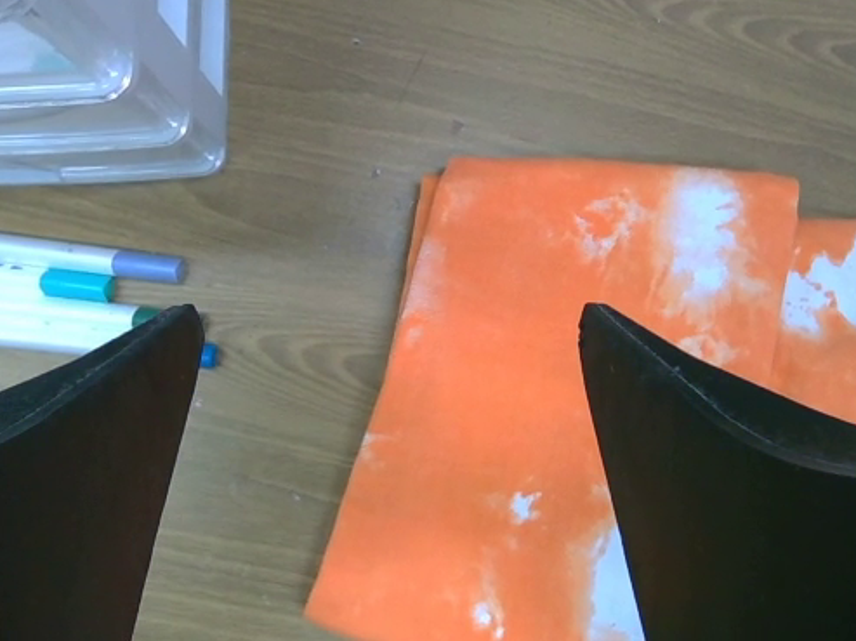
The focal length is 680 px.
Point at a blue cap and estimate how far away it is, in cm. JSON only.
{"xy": [56, 284], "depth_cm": 31.4}
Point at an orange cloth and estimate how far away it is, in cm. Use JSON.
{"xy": [476, 532], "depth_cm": 30.7}
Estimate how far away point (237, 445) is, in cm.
32.4
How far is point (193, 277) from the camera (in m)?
0.330
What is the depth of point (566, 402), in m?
0.308
